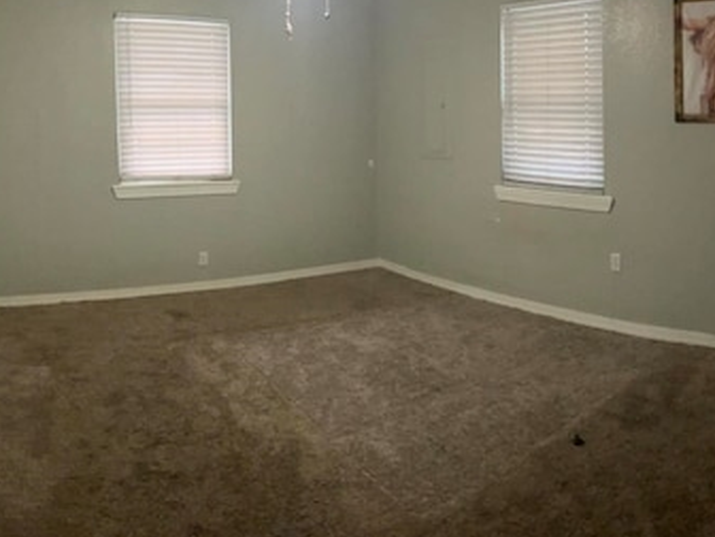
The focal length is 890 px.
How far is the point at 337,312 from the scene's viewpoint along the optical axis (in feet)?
18.9

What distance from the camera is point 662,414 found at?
12.0 ft

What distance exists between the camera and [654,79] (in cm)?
479

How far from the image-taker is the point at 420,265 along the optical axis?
677 centimetres

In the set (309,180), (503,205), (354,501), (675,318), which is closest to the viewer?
(354,501)

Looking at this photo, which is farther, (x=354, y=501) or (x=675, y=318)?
(x=675, y=318)

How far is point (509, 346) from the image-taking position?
190 inches

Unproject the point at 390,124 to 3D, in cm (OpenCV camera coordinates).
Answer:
(26, -111, 693)

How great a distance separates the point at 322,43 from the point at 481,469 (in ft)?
14.6

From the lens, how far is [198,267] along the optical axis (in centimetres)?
666

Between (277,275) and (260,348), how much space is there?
2.03 m

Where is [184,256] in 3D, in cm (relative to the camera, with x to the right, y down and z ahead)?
(-125, -9, 660)

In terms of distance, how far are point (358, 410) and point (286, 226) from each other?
10.6 feet

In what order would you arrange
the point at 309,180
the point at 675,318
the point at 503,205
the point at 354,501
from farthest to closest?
the point at 309,180, the point at 503,205, the point at 675,318, the point at 354,501

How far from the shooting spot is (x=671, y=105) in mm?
4739

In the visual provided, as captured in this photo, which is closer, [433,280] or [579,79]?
[579,79]

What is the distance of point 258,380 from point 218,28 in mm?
3122

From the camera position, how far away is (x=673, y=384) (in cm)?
405

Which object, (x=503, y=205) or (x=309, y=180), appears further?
(x=309, y=180)

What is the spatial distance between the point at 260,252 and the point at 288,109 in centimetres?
109

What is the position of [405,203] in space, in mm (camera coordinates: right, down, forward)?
(372, -498, 6849)

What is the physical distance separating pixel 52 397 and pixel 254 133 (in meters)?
3.05

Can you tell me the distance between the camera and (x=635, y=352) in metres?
4.61
